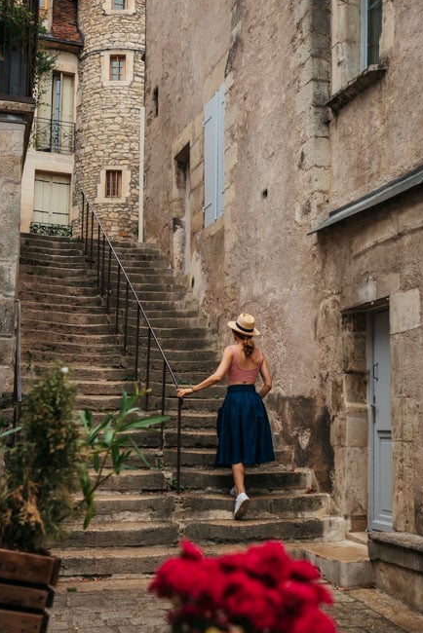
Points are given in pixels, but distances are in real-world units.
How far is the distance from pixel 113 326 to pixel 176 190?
138 inches

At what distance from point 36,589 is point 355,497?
4372 millimetres

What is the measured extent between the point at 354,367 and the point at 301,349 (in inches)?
32.8

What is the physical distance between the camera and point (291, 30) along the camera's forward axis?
7810 mm

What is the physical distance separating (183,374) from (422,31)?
14.6 ft

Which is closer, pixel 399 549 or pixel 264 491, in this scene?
pixel 399 549

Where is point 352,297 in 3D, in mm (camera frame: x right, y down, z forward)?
(1024, -139, 6405)

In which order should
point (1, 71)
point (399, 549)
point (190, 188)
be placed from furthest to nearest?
1. point (190, 188)
2. point (1, 71)
3. point (399, 549)

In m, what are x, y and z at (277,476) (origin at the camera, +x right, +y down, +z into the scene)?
(0.52, 1.27, 7.00)

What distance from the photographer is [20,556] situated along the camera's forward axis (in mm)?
2461

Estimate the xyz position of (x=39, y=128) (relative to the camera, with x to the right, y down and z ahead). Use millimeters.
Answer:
(-4425, -4855, 22694)

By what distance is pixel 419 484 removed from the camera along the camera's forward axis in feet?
17.4

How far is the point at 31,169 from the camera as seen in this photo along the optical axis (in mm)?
22418

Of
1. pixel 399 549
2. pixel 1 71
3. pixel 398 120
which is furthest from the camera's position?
pixel 1 71

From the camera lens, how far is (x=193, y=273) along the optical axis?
36.1 ft

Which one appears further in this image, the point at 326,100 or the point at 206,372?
the point at 206,372

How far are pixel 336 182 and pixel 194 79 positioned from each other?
16.6 feet

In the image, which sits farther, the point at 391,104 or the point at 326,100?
the point at 326,100

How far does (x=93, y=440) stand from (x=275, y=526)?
350cm

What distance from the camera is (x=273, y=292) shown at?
8.08 metres

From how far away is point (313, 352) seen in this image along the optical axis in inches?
279

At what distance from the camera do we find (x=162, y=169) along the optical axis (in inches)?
523

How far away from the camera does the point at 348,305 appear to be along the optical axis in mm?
6476
